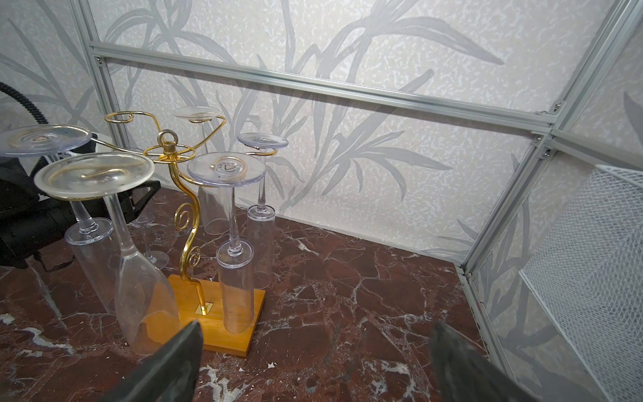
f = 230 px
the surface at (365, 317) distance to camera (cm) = 48.9
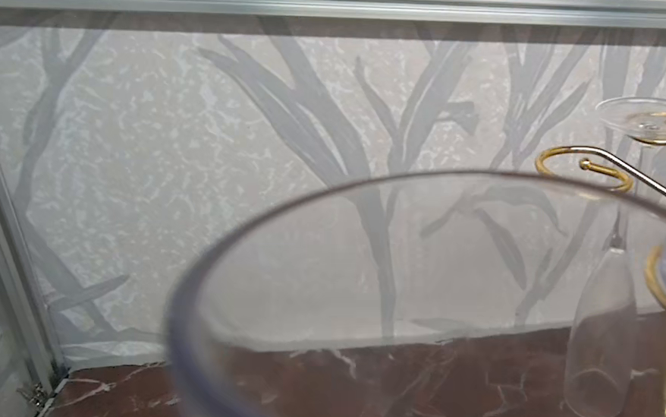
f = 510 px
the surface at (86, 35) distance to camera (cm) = 58.7
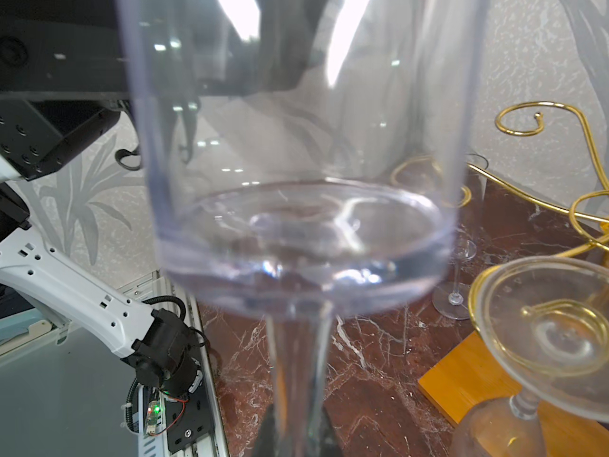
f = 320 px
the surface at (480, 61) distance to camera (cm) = 71.2
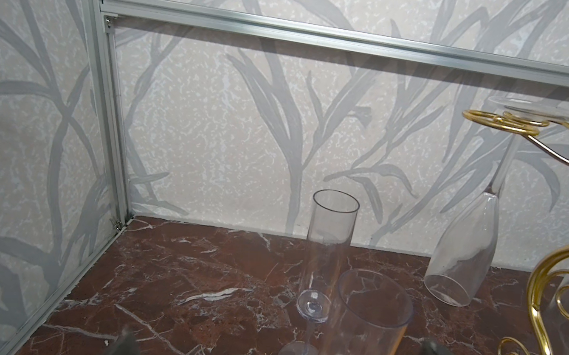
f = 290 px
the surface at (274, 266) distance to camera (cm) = 55.0
